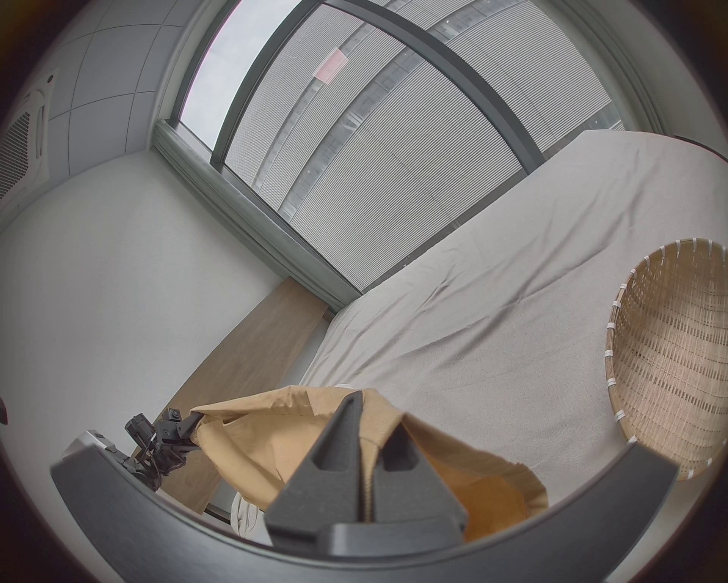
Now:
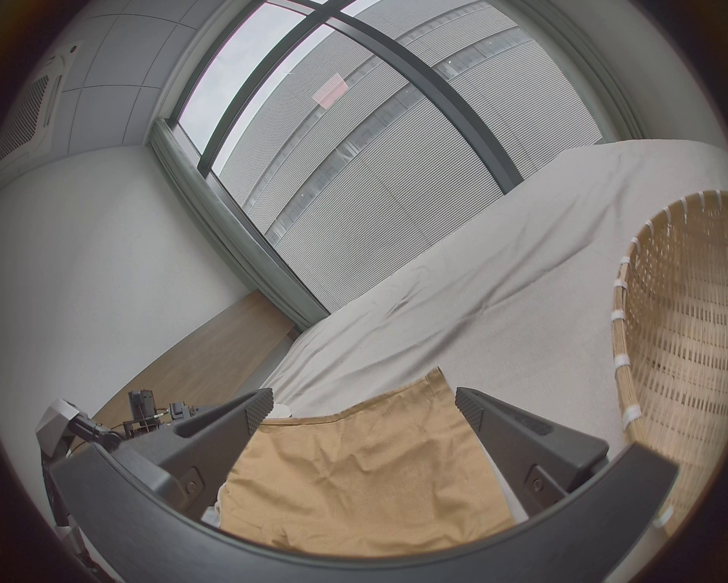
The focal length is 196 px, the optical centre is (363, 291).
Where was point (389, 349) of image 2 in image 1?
[441, 331]
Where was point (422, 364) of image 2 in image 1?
[474, 344]
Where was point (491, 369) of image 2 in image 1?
[529, 348]
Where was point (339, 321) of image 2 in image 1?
[377, 302]
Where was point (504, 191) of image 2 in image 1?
[526, 169]
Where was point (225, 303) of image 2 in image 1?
[261, 294]
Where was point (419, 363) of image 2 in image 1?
[471, 343]
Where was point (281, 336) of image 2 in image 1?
[318, 319]
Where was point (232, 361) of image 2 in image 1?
[278, 347]
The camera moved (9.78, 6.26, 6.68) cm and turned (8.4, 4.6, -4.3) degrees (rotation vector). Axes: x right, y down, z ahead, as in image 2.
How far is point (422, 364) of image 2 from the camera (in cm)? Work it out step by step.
Match in image 1: (474, 344)
Lens distortion: too large to triangulate
Depth ≈ 30.9 cm
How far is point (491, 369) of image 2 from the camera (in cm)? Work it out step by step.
Match in image 1: (529, 348)
Lens distortion: too large to triangulate
Depth ≈ 20.5 cm
